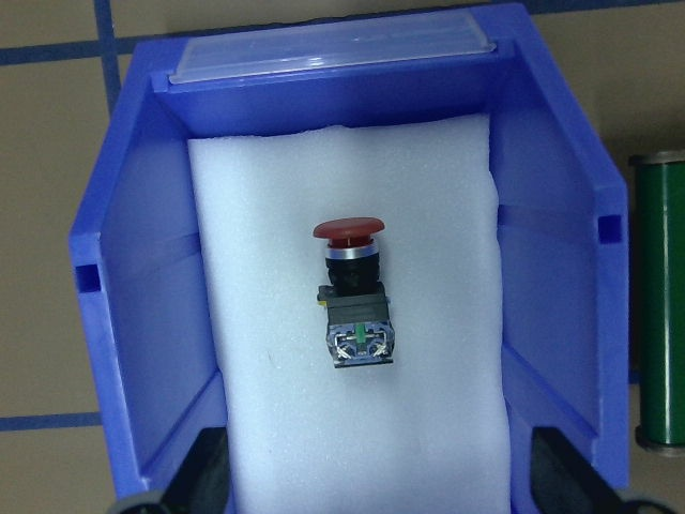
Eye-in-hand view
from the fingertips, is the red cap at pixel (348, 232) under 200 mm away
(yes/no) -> Yes
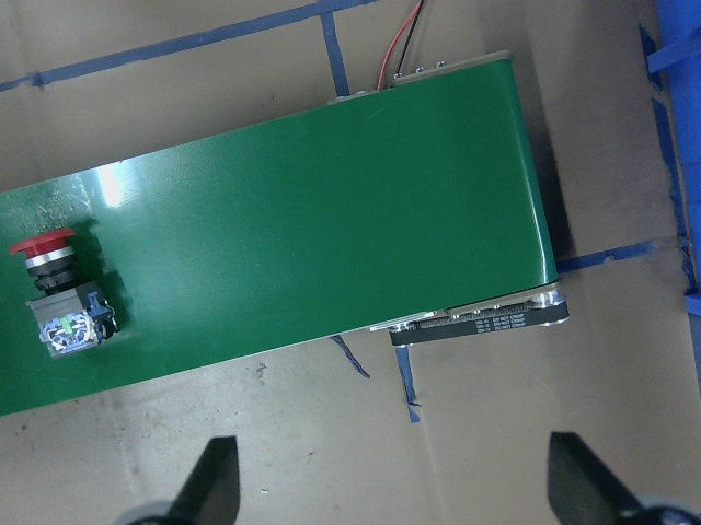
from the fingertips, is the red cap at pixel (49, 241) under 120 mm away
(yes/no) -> No
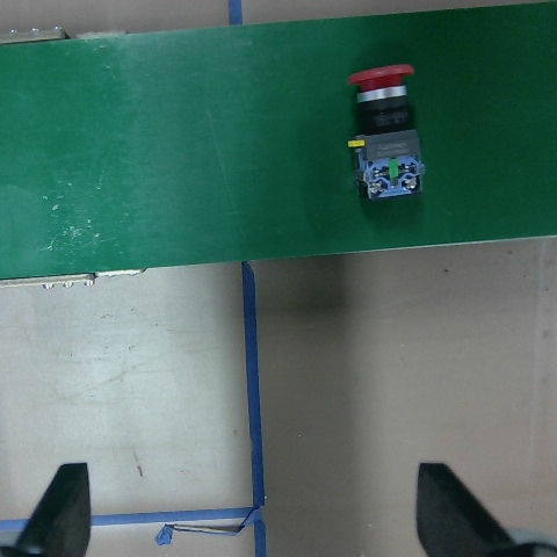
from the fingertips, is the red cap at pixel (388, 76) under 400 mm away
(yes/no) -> Yes
